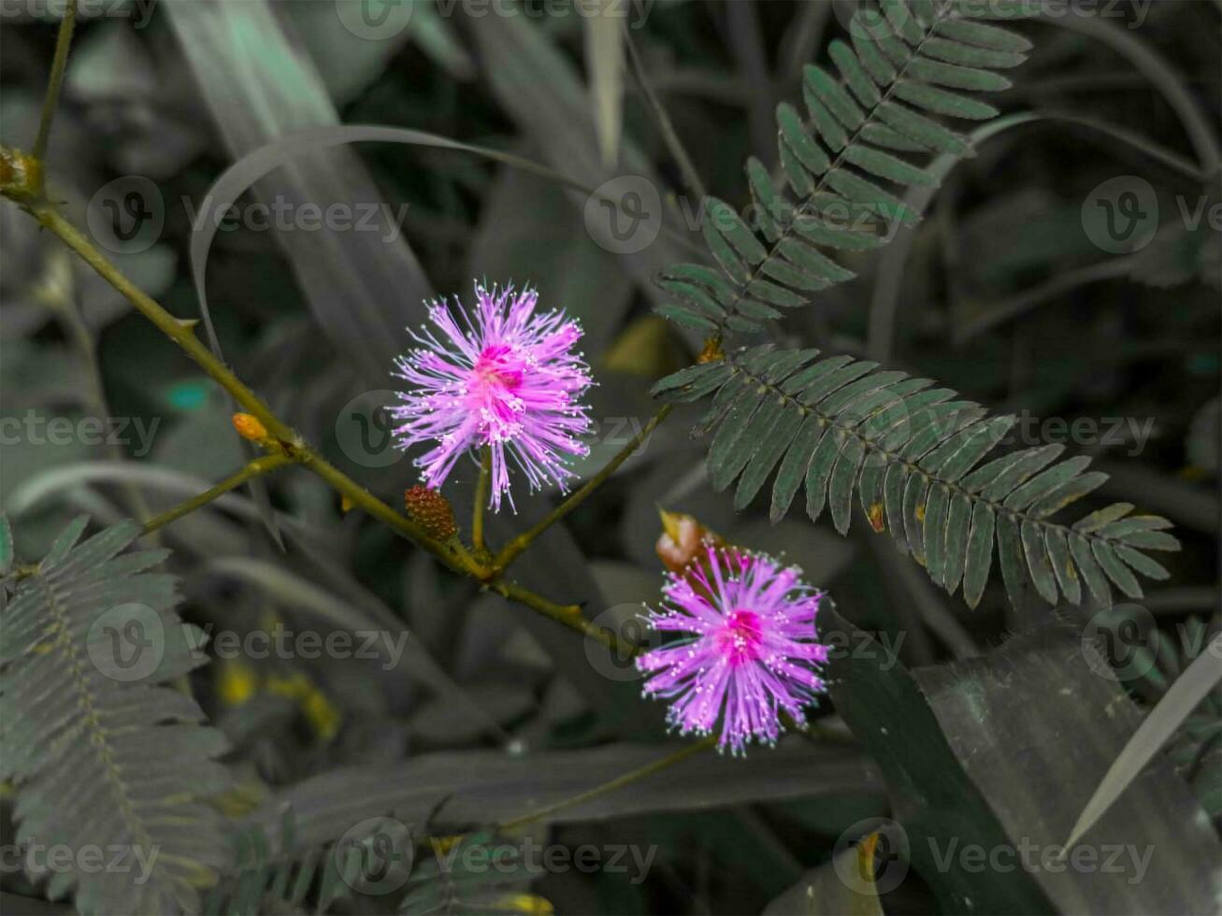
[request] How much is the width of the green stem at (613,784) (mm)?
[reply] 1 millimeter, roughly.
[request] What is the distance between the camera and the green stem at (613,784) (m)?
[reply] Somewhere near 0.189 meters.
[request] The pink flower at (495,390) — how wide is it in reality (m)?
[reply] 0.020 meters, roughly.
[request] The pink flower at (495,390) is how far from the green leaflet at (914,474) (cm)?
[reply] Around 3.9 centimeters.
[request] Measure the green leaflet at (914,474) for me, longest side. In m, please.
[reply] I'd say 0.047 meters.
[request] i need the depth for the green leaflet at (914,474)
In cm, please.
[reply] Roughly 15.1 centimeters from the viewpoint.
